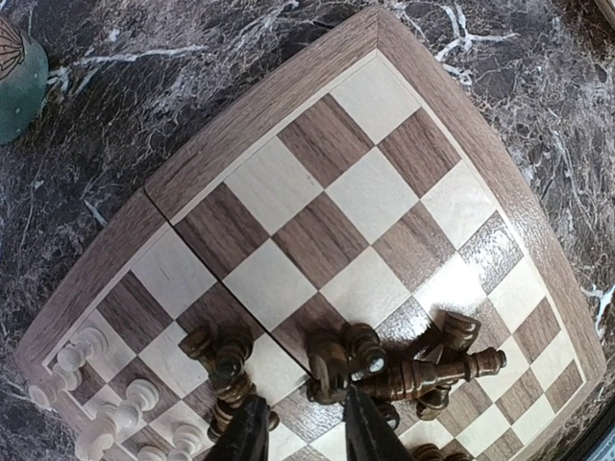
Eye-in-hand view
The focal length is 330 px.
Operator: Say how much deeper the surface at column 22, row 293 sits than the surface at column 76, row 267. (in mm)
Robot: 25 millimeters
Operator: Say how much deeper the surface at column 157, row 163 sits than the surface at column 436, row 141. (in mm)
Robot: 21 millimeters
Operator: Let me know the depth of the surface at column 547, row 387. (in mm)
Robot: 150 millimeters
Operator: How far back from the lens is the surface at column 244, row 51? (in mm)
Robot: 155 millimeters
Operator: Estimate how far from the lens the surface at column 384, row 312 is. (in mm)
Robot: 141 millimeters
